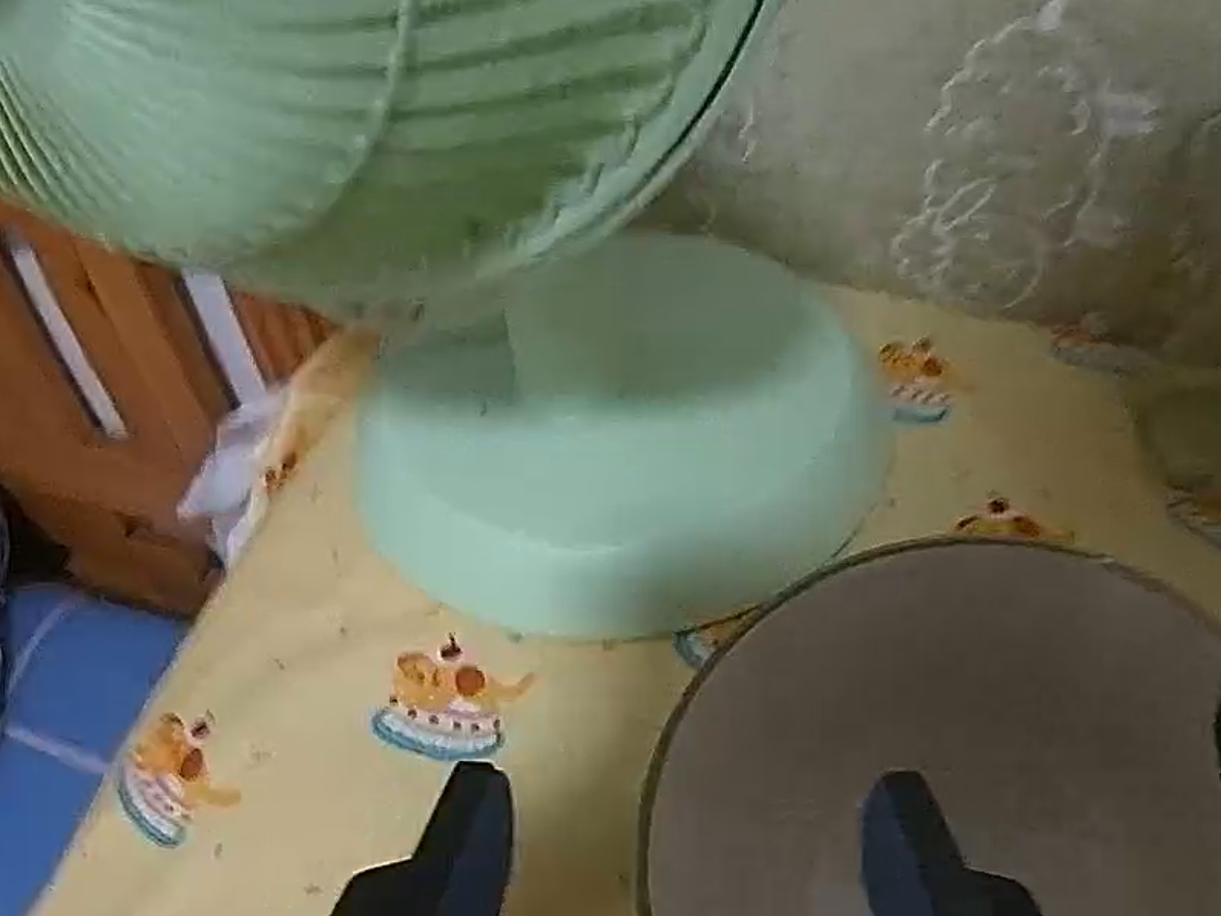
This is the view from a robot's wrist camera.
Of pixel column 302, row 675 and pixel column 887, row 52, pixel column 302, row 675 is lower.
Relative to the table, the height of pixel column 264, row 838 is 0 inches.
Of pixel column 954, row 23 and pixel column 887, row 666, pixel column 954, row 23 is higher.
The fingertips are 3 inches off the table.
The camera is 8 inches above the table.
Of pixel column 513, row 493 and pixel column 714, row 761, pixel column 714, row 761 is higher.
